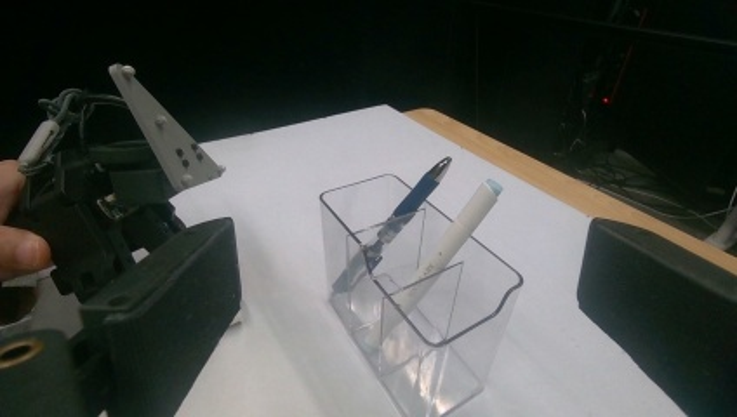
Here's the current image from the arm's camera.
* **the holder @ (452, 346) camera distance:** 18.0 centimeters
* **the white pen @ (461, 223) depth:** 21.3 centimeters
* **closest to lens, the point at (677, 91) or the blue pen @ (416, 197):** The blue pen @ (416, 197)
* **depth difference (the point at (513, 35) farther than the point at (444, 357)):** 129.2 centimeters
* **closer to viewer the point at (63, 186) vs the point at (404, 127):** The point at (63, 186)
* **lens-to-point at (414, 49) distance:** 128.5 centimeters
